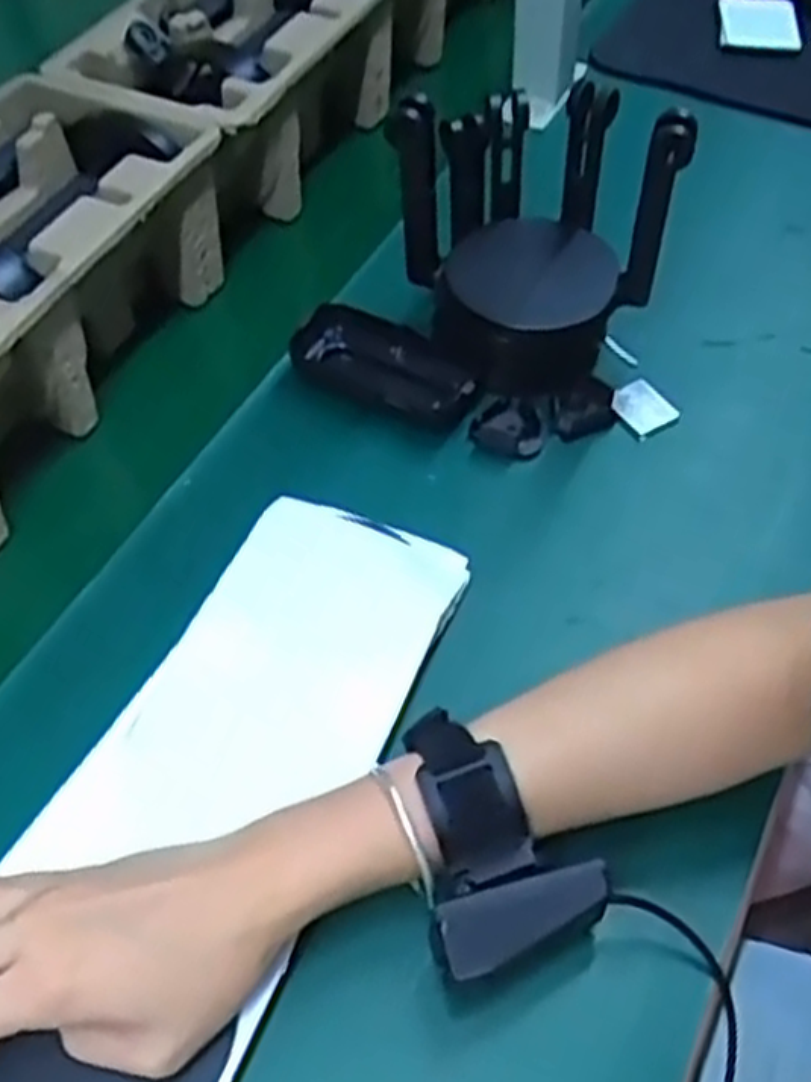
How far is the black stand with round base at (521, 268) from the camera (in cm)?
60.0
